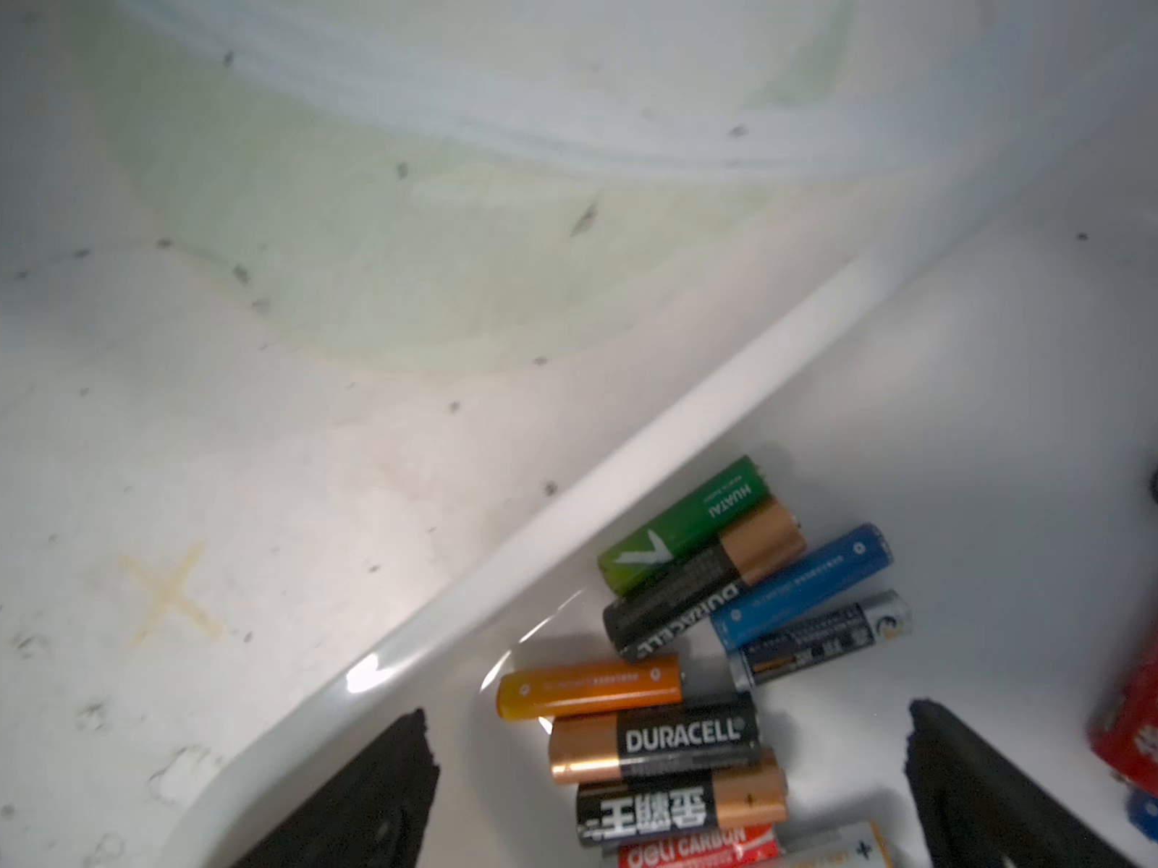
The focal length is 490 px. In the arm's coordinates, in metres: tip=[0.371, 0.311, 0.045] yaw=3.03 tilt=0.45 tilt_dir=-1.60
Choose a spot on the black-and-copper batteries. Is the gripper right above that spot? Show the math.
Black-and-copper batteries: at (666, 733)
Going straight down, the gripper lands at: (658, 672)
Error right in the image ≈ 0.002 m
Error up in the image ≈ -0.012 m
Image right, in the arm's axes = (cos(yaw), sin(yaw)) = (cos(3.03), sin(3.03)) = (-0.994, 0.111)
Image up, in the arm's axes = (-sin(yaw), cos(yaw)) = (-0.111, -0.994)
Move = error right · image right + error up · image up = 0.002 · (-0.994, 0.111) + (-0.012) · (-0.111, -0.994) = (-0.001, 0.012) m
Goal = tip + move = (0.371, 0.311) + (-0.001, 0.012) = (0.370, 0.323) m
Length of the move = √((-0.001)² + 0.012²) = 0.012 m
Lined up (within 0.02 m)? 0.012 < 0.02, so yes
